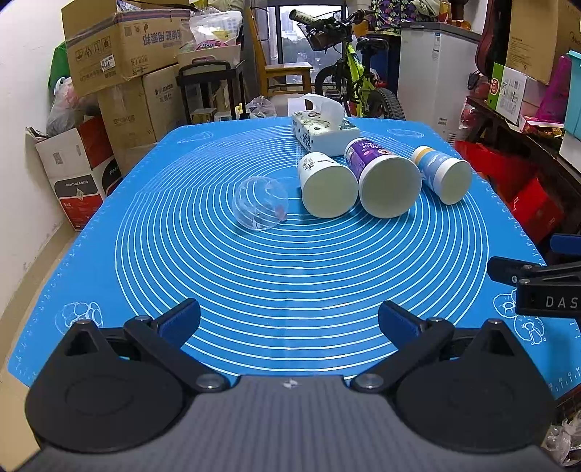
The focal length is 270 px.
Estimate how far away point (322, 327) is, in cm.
21.8
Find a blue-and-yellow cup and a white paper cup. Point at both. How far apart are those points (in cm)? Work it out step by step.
Blue-and-yellow cup: at (441, 174), depth ≈ 31.1 cm
White paper cup: at (327, 185), depth ≈ 30.1 cm
Difference across the image ≈ 15.9 cm
Depth difference = 31.1 − 30.1 = 1.0 cm
Total distance = √(difference across the image² + depth difference²) = √(15.9² + 1.0²) = 15.9 cm
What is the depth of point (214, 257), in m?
0.28
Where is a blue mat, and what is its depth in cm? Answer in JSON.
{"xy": [291, 276], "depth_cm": 26.1}
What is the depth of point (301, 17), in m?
1.04
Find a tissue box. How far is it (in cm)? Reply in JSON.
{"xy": [323, 129], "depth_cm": 41.8}
